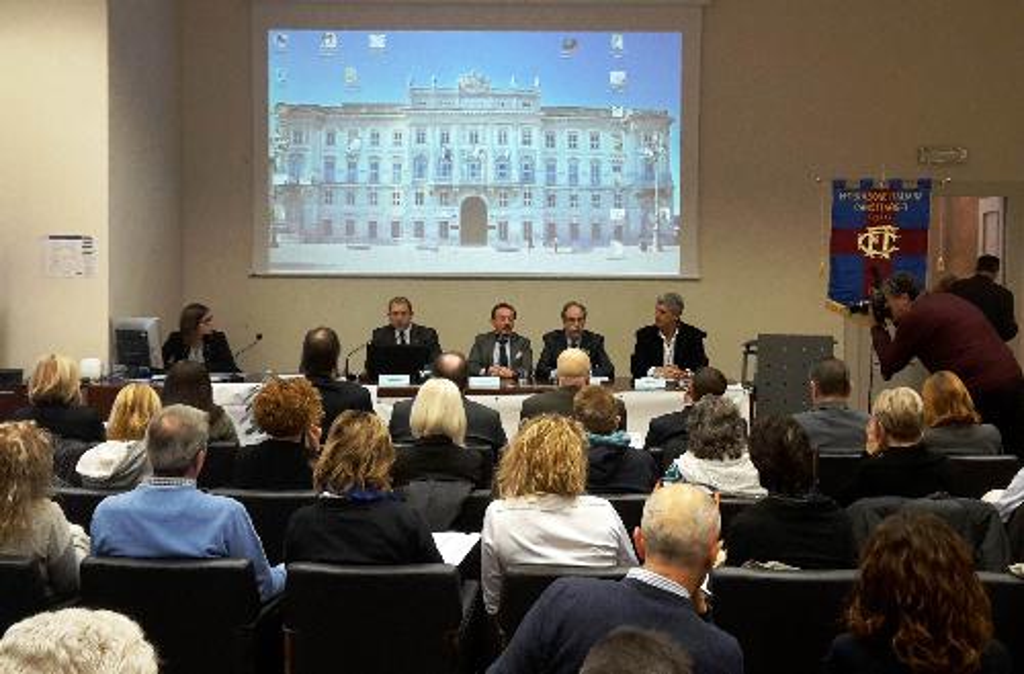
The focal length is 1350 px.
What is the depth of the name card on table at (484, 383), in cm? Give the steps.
Edges: (467, 383), (501, 383)
Actual span across the view ≈ 20.4 cm
Span in the image = 501 − 467 = 34 px
Distance from the camera = focal length × actual span / span in the image = 1350 × 20.4 / 34 = 810.0 cm
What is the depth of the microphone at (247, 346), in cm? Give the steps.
Edges: (234, 357), (262, 334)
Actual span across the view ≈ 28.9 cm
Span in the image = √((262 − 234)² + (357 − 334)²) = 36 px
Distance from the camera = focal length × actual span / span in the image = 1350 × 28.9 / 36 = 1083.8 cm
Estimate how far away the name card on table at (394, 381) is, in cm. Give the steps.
Edges: (377, 381), (410, 381)
Actual span across the view ≈ 20.2 cm
Span in the image = 410 − 377 = 33 px
Distance from the camera = focal length × actual span / span in the image = 1350 × 20.2 / 33 = 826.4 cm
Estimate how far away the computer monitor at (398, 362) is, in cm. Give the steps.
Edges: (365, 360), (430, 363)
Actual span across the view ≈ 41.1 cm
Span in the image = √((430 − 365)² + (363 − 360)²) = 65 px
Distance from the camera = focal length × actual span / span in the image = 1350 × 41.1 / 65 = 853.6 cm
